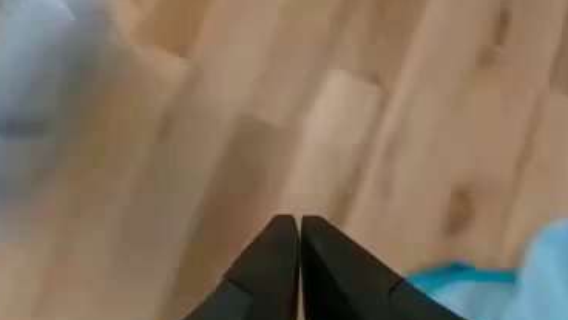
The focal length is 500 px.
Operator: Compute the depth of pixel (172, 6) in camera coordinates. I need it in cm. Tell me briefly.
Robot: 32.3 cm.
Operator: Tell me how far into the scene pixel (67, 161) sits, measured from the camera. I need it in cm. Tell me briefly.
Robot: Roughly 30.3 cm.
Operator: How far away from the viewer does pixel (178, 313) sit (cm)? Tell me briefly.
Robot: Roughly 29.7 cm from the viewpoint.
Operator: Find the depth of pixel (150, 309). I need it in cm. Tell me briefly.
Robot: 29.6 cm or so.
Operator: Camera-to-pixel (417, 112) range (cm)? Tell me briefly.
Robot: It's about 32.7 cm away.
